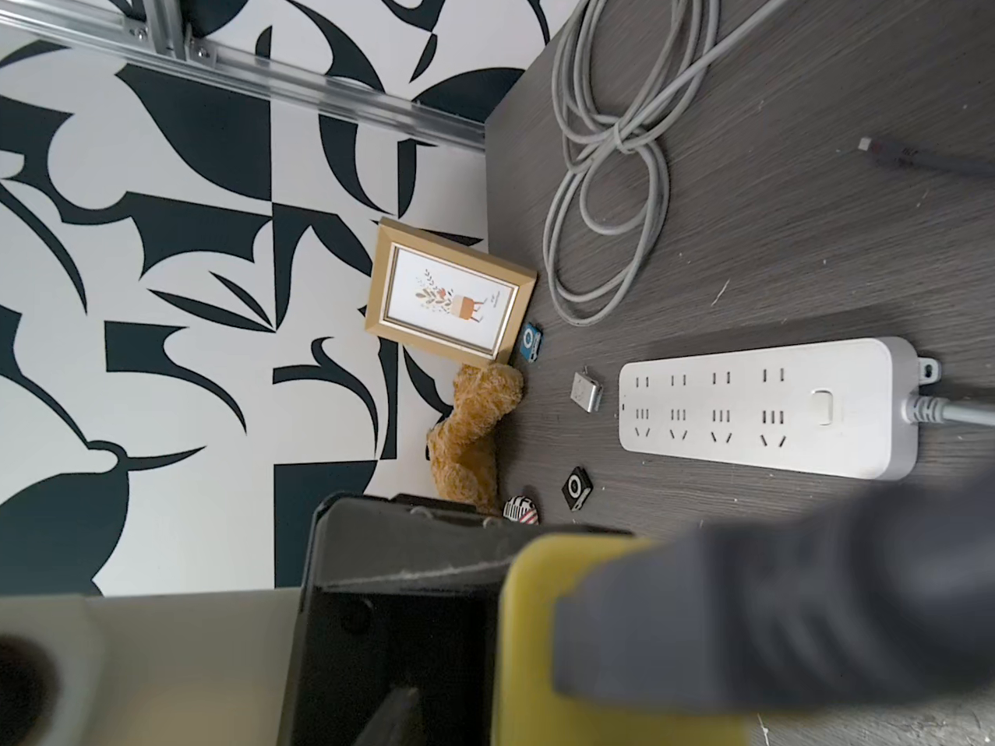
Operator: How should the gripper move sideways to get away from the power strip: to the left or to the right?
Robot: Left.
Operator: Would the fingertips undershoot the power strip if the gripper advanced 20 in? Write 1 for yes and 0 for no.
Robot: 0
